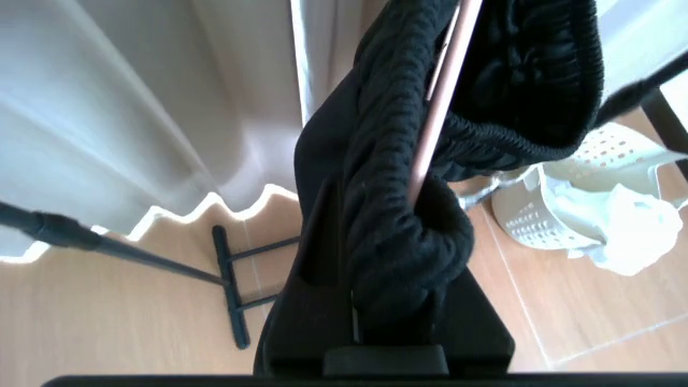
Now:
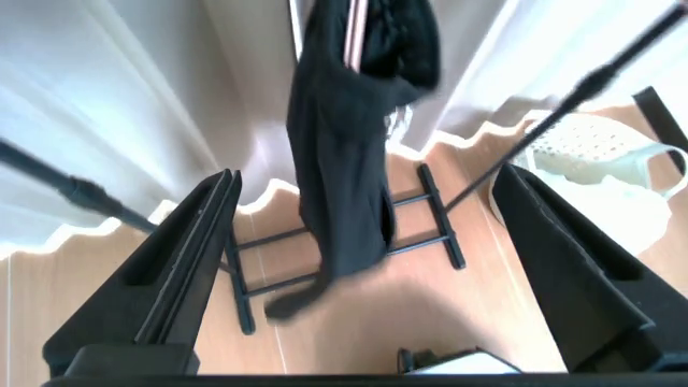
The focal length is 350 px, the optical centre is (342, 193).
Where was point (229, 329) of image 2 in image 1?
[222, 343]
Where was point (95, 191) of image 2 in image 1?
[66, 224]
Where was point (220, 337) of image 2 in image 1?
[213, 351]
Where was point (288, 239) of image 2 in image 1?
[285, 248]
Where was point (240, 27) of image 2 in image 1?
[234, 30]
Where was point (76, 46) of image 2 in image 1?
[46, 52]
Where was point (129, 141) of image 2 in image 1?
[112, 151]
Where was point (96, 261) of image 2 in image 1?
[80, 272]
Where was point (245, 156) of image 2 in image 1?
[236, 160]
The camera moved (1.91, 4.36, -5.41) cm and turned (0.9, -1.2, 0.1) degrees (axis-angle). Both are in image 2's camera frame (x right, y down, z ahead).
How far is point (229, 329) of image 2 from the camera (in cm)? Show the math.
Match in image 1: (222, 343)
Lens distortion: small
Without the rotation = (222, 343) rotated by (-0.9, 1.2, -0.1) degrees = (230, 349)
Disparity in y = 349 − 329 = 20 px
Pixels from centre = 349 − 193 = 156 px
Depth = (focal length × move down − pixels from centre × move ahead) ÷ disparity = (350 × 4.36 − 156 × (-5.41)) ÷ 20 = (1526 − (-843.96)) ÷ 20 = 2369.96 ÷ 20 = 118.5 cm
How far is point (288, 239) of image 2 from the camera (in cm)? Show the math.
Match in image 1: (285, 248)
Lens distortion: small
Without the rotation = (285, 248) rotated by (-0.9, 1.2, -0.1) degrees = (292, 254)
Disparity in y = 254 − 239 = 15 px
Pixels from centre = 254 − 193 = 61 px
Depth = (focal length × move down − pixels from centre × move ahead) ÷ disparity = (350 × 4.36 − 61 × (-5.41)) ÷ 15 = (1526 − (-330.01)) ÷ 15 = 1856.01 ÷ 15 = 123.7 cm
